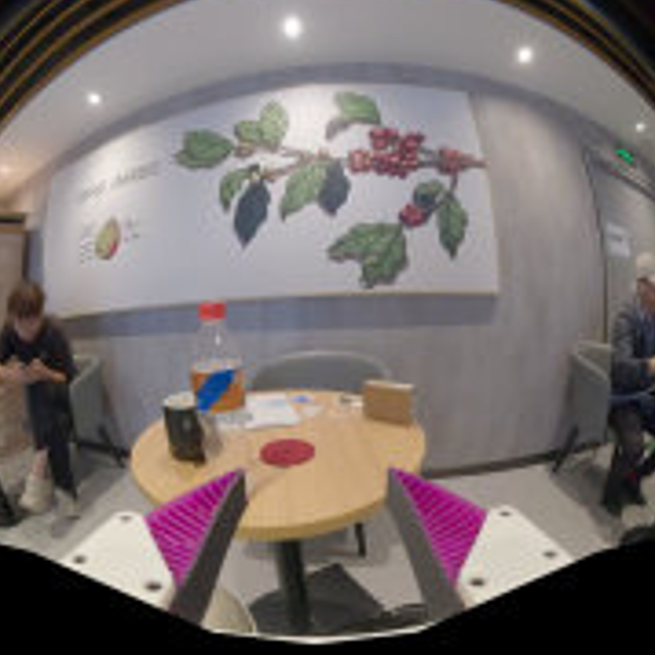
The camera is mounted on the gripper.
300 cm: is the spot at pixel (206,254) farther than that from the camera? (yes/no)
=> no
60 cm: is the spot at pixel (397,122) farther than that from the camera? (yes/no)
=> yes
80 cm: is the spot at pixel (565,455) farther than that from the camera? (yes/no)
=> yes
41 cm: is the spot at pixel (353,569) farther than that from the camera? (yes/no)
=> yes
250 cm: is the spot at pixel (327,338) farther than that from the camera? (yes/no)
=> no
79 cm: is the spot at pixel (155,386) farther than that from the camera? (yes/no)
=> yes
